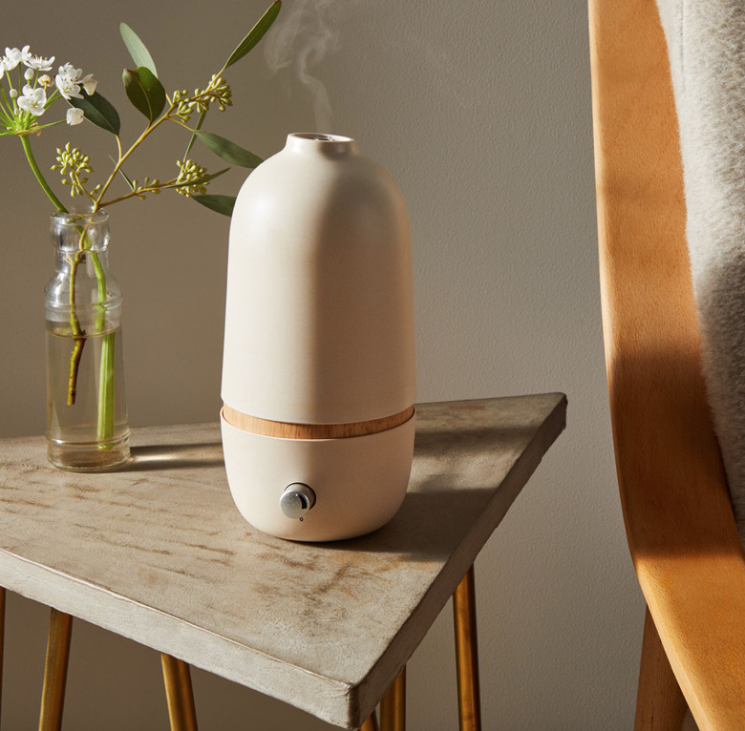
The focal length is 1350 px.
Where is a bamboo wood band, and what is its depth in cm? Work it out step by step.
Location: (312, 428)
Edges: (226, 421), (406, 421)
Apparent size = 406 - 226 = 180 px
True size ≈ 8.8 cm
Distance = focal length × true size / apparent size = 1350 × 8.8 / 180 = 66.0 cm
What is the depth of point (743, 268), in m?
0.714
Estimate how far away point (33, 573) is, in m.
0.667
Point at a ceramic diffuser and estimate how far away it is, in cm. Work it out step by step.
Location: (318, 343)
Edges: (318, 540), (321, 136)
Apparent size = √((321 - 318)² + (540 - 136)²) = 404 px
True size ≈ 19.5 cm
Distance = focal length × true size / apparent size = 1350 × 19.5 / 404 = 65.2 cm
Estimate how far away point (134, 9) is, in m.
0.975
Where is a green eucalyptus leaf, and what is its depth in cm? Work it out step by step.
Location: (228, 150)
Edges: (194, 132), (259, 164)
Apparent size = √((259 - 194)² + (164 - 132)²) = 72 px
True size ≈ 4.2 cm
Distance = focal length × true size / apparent size = 1350 × 4.2 / 72 = 78.8 cm
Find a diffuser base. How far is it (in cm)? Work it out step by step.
Location: (329, 474)
Edges: (228, 480), (408, 480)
Apparent size = 408 - 228 = 180 px
True size ≈ 8.9 cm
Distance = focal length × true size / apparent size = 1350 × 8.9 / 180 = 66.8 cm
